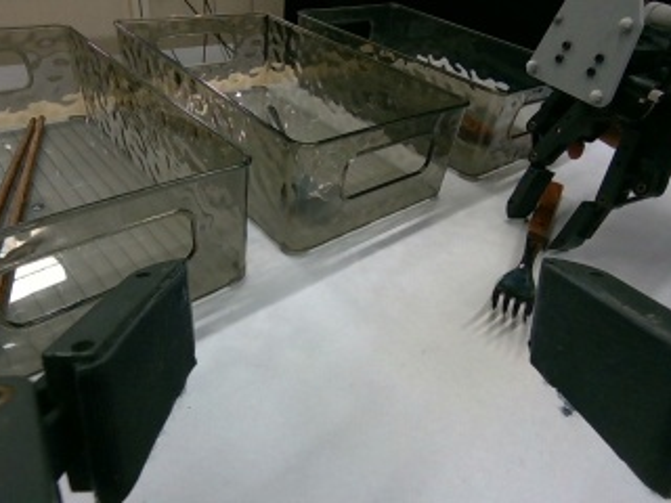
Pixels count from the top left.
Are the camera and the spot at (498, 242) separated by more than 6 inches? Yes
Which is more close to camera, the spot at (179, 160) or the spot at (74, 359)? The spot at (74, 359)
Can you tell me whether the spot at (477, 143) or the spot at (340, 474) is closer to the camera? The spot at (340, 474)
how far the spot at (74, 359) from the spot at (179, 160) 9.3 inches
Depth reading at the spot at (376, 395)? 8.4 inches
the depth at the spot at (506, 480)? 7.4 inches
